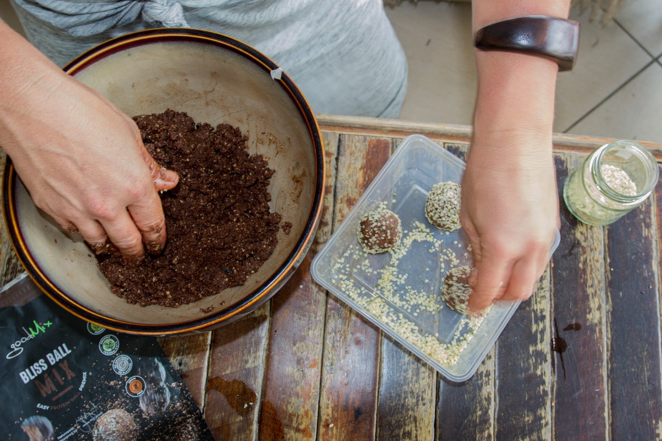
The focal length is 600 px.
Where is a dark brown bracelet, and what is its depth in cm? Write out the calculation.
Position in the image: (533, 37)
Edge pixels: (476, 32), (578, 42)
Span in pixels = √((578 − 476)² + (42 − 32)²) = 102 px
Physical span ≈ 6.0 cm
Depth = focal length × physical span / span in pixels = 600 × 6.0 / 102 = 35.3 cm
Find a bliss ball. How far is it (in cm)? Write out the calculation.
Position in the image: (444, 206)
Edge pixels: (444, 182), (444, 229)
Span in pixels = 229 − 182 = 47 px
Physical span ≈ 3.8 cm
Depth = focal length × physical span / span in pixels = 600 × 3.8 / 47 = 48.5 cm
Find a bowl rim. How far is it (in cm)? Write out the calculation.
Position in the image: (256, 292)
Edge pixels: (100, 324), (256, 51)
Span in pixels = √((256 − 100)² + (324 − 51)²) = 314 px
Physical span ≈ 19.6 cm
Depth = focal length × physical span / span in pixels = 600 × 19.6 / 314 = 37.5 cm
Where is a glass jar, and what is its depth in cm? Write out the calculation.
Position in the image: (611, 183)
Edge pixels: (570, 211), (651, 154)
Span in pixels = √((651 − 570)² + (211 − 154)²) = 99 px
Physical span ≈ 7.9 cm
Depth = focal length × physical span / span in pixels = 600 × 7.9 / 99 = 47.9 cm
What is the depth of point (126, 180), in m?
0.344
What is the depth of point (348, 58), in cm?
49.9
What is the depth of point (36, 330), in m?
0.449
